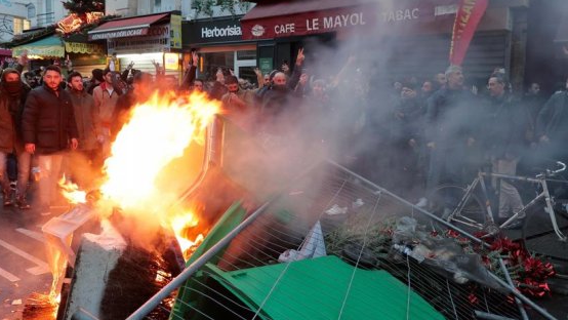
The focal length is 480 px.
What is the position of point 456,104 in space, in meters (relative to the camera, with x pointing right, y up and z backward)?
(2.33, 0.75, -6.27)

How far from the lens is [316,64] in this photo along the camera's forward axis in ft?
35.0

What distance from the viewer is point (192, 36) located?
14800 millimetres

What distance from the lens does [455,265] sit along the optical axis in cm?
351

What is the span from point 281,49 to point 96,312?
10.3 meters

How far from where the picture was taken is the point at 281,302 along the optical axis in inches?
91.7

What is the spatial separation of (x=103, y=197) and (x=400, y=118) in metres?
4.67

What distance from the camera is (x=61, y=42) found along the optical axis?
1802 cm

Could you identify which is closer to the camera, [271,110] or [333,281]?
[333,281]

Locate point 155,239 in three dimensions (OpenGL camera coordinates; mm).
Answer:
(-814, -505, -3080)

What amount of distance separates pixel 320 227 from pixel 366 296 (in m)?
0.97

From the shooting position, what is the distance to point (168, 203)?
3.30 m

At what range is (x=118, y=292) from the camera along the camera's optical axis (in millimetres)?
2799

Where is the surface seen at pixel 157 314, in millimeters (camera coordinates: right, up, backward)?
(-780, -955, -2999)

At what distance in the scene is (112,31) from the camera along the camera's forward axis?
1595 centimetres

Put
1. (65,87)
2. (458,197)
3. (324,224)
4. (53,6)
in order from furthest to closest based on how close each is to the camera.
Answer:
1. (53,6)
2. (65,87)
3. (458,197)
4. (324,224)

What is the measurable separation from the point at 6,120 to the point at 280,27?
242 inches

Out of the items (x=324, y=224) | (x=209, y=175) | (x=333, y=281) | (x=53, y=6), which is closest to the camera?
(x=333, y=281)

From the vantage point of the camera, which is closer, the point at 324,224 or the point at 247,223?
the point at 247,223

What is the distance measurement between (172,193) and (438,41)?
7964 mm

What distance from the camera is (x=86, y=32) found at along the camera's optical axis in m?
17.4

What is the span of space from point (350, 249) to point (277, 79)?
148 inches

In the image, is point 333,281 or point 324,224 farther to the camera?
point 324,224
